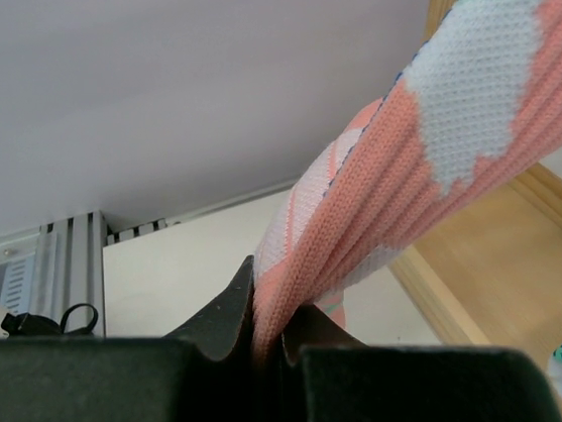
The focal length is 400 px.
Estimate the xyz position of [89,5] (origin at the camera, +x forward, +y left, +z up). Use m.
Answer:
(0.424, 0.210, 0.225)

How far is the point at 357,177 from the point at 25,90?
506 millimetres

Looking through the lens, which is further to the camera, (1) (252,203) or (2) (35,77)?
(1) (252,203)

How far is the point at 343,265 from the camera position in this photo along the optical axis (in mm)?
98

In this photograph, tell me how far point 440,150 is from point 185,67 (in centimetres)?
47.3

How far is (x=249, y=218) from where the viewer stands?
1.838 feet

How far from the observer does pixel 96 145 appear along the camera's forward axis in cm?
53.0

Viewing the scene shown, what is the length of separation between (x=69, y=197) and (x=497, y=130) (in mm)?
594

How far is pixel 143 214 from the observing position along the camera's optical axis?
2.052 feet

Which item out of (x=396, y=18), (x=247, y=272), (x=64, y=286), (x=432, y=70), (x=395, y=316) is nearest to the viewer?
(x=432, y=70)

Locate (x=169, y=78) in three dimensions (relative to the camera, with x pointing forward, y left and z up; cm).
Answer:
(50.4, 14.4, 17.1)

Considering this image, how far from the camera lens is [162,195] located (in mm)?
614

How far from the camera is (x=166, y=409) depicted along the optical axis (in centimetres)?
3.0

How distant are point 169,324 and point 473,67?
1.429 ft

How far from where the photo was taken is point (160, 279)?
1.636 feet

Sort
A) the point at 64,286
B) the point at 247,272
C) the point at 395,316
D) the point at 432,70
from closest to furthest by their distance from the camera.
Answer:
1. the point at 432,70
2. the point at 247,272
3. the point at 395,316
4. the point at 64,286

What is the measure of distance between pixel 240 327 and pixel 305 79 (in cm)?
53.5

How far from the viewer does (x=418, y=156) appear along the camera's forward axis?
0.09 m

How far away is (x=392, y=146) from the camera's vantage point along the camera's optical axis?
8.6 centimetres

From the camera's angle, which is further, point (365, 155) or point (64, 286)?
point (64, 286)

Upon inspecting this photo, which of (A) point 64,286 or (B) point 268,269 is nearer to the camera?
(B) point 268,269

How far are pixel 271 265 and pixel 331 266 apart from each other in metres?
0.01

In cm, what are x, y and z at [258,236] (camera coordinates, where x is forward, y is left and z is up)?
(53.3, 3.0, -3.5)
